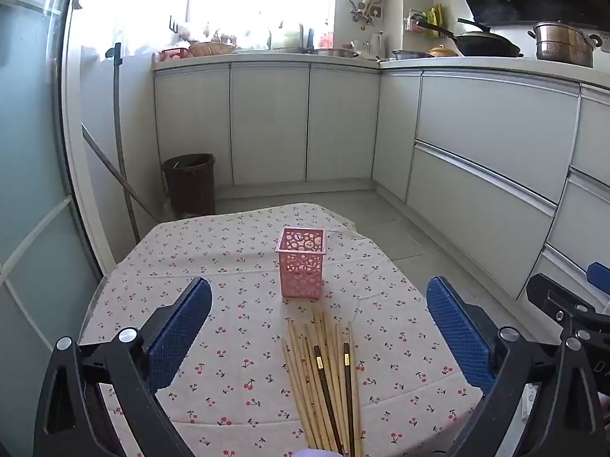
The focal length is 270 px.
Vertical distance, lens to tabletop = 33.1 cm.
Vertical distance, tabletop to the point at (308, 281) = 3.7 cm.
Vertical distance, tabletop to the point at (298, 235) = 8.4 cm.
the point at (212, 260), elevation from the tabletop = 0.0 cm.
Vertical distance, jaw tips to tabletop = 24.4 cm.
